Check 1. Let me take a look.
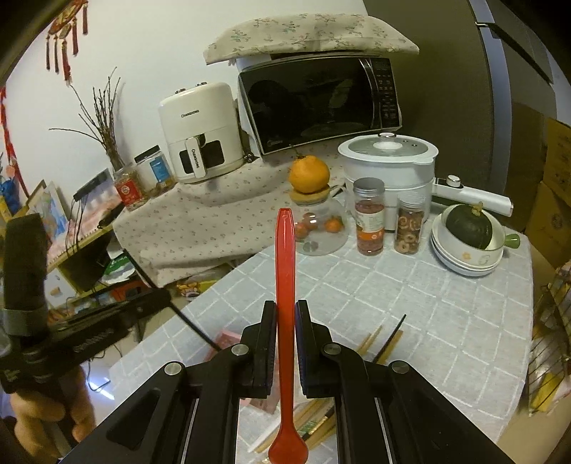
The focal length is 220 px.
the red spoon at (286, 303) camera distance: 112 mm
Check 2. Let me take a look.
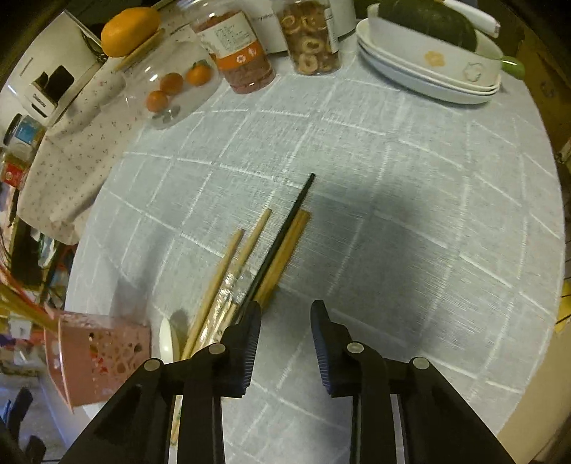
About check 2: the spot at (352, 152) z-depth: 154 mm
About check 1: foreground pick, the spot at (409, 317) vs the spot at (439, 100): the spot at (409, 317)
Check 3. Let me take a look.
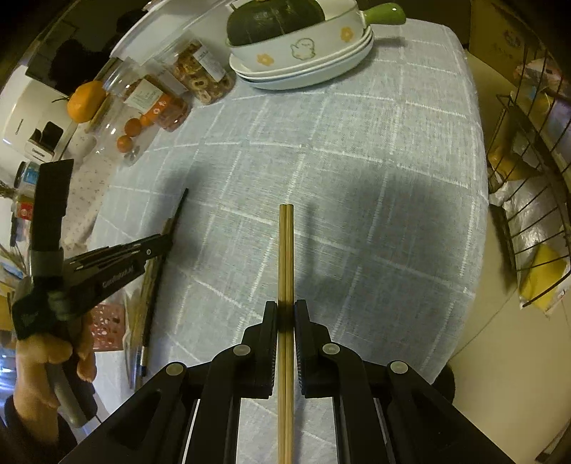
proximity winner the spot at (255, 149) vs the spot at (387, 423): the spot at (387, 423)
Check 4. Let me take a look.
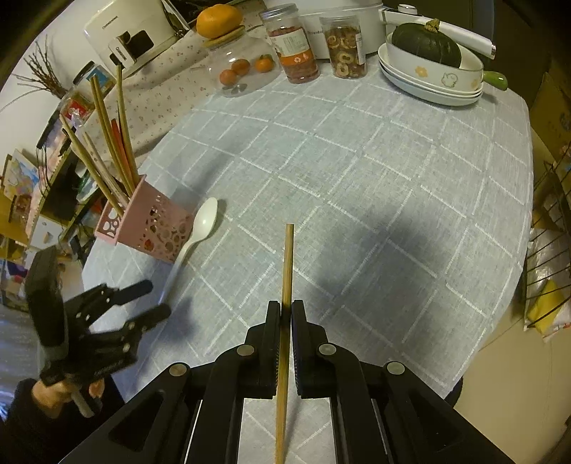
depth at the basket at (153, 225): 205 mm
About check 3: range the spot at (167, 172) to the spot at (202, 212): 107 mm
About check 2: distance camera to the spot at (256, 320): 106 mm
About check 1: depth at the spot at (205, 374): 70 mm
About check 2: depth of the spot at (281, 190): 163 mm
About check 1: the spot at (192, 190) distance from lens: 601 mm
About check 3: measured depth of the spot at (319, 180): 164 mm
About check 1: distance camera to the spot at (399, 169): 351 mm
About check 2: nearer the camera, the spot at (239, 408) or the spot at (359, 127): the spot at (239, 408)
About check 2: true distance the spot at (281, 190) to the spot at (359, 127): 88 mm
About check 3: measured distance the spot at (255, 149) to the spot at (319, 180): 77 mm
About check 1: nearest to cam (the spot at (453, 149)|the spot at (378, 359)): the spot at (378, 359)
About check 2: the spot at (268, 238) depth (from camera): 158 mm
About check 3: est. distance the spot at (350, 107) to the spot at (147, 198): 279 mm
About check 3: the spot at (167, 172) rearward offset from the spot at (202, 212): 42 mm
